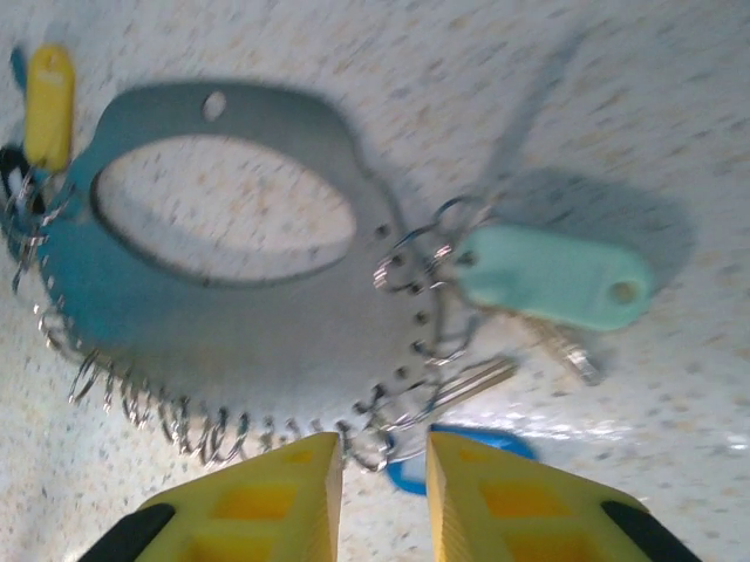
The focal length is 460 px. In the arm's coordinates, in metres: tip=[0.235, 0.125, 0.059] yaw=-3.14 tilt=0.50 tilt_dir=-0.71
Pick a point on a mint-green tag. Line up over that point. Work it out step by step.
Mint-green tag: at (551, 276)
Going straight down, the gripper lands at: (445, 377)
Error right in the picture ≈ 0.028 m
Error up in the picture ≈ 0.033 m
Picture right, in the arm's axes = (cos(yaw), sin(yaw)) = (cos(-3.14), sin(-3.14)) = (-1.000, -0.002)
Picture up, in the arm's axes = (-sin(yaw), cos(yaw)) = (0.002, -1.000)
Move = error right * picture right + error up * picture up = 0.028 * (-1.000, -0.002) + 0.033 * (0.002, -1.000) = (-0.028, -0.033) m
Target = tip + move = (0.235, 0.125) + (-0.028, -0.033) = (0.207, 0.092) m
Distance to move = sqrt((-0.028)^2 + (-0.033)^2) = 0.043 m
Lined up before moving (within 0.02 m)? 0.043 >= 0.02, so no
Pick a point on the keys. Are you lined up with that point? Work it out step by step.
Keys: at (468, 381)
Going straight down, the gripper lands at: (445, 377)
Error right in the picture ≈ 0.006 m
Error up in the picture ≈ 0.000 m
Picture right, in the arm's axes = (cos(yaw), sin(yaw)) = (cos(-3.14), sin(-3.14)) = (-1.000, -0.002)
Picture up, in the arm's axes = (-sin(yaw), cos(yaw)) = (0.002, -1.000)
Move = error right * picture right + error up * picture up = 0.006 * (-1.000, -0.002) + 0.000 * (0.002, -1.000) = (-0.006, 0.000) m
Target = tip + move = (0.235, 0.125) + (-0.006, 0.000) = (0.229, 0.125) m
Distance to move = sqrt((-0.006)^2 + 0.000^2) = 0.006 m
Lined up (within 0.02 m)? 0.006 < 0.02, so yes
